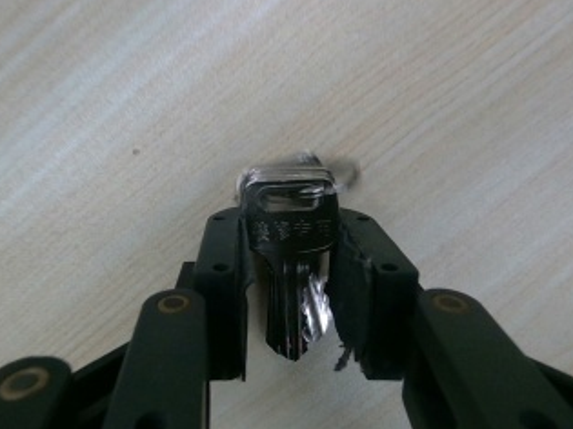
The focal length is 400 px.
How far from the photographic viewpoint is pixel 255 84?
0.365 ft

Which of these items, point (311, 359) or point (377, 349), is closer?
point (377, 349)

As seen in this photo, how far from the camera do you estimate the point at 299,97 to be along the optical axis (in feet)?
0.37

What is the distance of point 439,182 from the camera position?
0.12 metres

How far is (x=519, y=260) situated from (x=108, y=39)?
0.452 feet

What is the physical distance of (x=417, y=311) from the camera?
7.3cm

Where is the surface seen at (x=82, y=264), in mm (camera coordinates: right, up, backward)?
(-60, -15, -112)

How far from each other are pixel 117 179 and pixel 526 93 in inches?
4.81

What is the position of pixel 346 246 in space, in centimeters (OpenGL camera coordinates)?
(1.3, -0.7, -8.8)

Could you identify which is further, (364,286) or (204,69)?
(204,69)

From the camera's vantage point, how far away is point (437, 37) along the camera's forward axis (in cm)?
11.6

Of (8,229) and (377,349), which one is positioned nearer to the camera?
(377,349)

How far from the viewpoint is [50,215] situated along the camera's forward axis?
110mm

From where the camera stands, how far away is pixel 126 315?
4.56 inches

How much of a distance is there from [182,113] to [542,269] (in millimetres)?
119

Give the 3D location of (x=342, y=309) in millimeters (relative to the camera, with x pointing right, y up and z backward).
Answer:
(13, -22, -91)

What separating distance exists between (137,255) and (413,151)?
0.09m

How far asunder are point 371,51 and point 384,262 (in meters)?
0.07

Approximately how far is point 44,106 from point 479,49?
0.12m

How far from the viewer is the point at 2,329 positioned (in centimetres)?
11.2

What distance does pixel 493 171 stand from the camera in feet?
0.40
